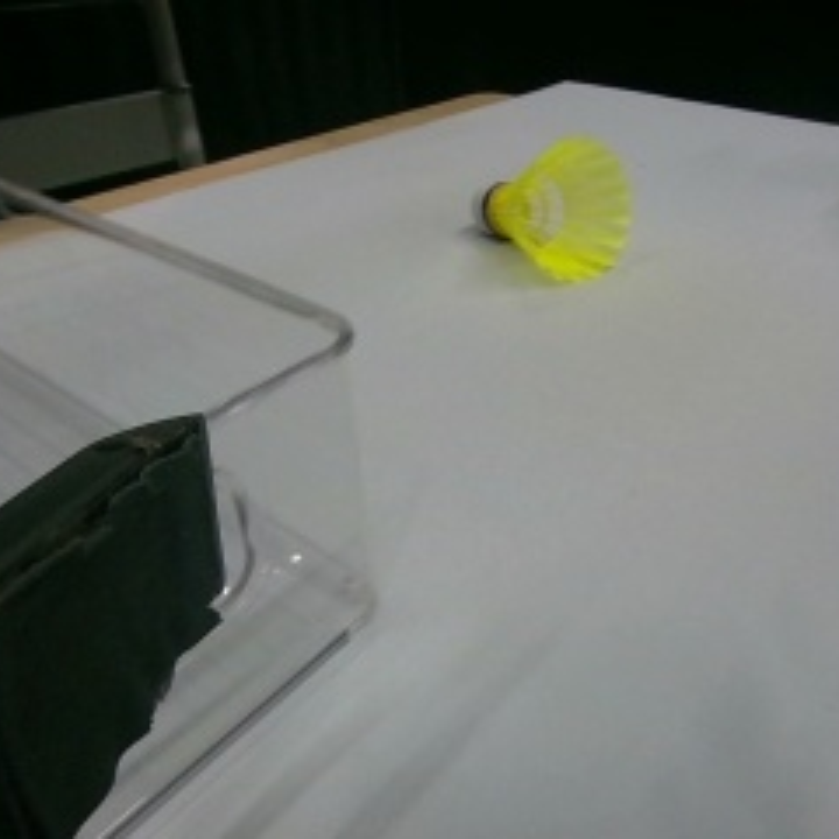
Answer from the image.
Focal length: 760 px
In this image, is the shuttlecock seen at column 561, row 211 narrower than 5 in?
Yes.
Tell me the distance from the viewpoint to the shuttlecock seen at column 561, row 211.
Somewhere near 14.2 in.
